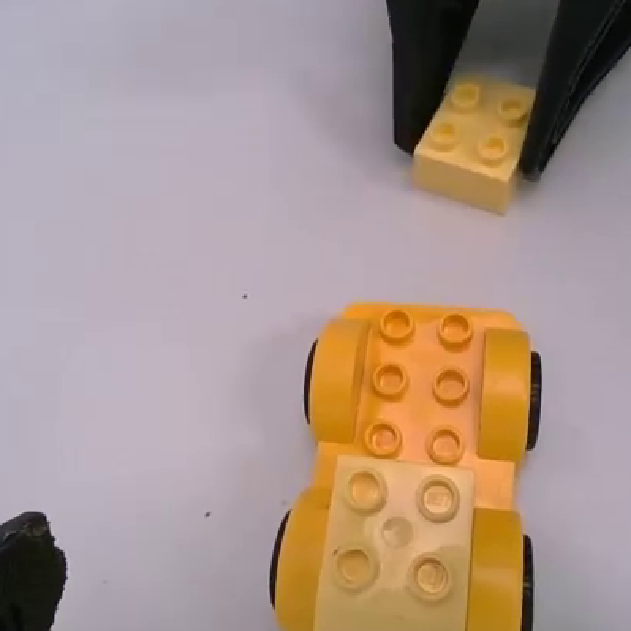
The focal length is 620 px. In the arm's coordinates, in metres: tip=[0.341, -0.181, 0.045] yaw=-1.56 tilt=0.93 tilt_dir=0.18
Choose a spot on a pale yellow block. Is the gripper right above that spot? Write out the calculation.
Pale yellow block: at (392, 590)
Going straight down, the gripper lands at: (397, 571)
Error right in the picture ≈ -0.001 m
Error up in the picture ≈ -0.004 m
Picture right, in the arm's axes = (cos(yaw), sin(yaw)) = (cos(-1.56), sin(-1.56)) = (0.011, -1.000)
Picture up, in the arm's axes = (-sin(yaw), cos(yaw)) = (1.000, 0.011)
Move = error right · picture right + error up · picture up = -0.001 · (0.011, -1.000) + (-0.004) · (1.000, 0.011) = (-0.004, 0.001) m
Goal = tip + move = (0.341, -0.181) + (-0.004, 0.001) = (0.337, -0.180) m
Distance to move = √((-0.004)² + 0.001²) = 0.004 m
Lined up (within 0.02 m)? 0.004 < 0.02, so yes
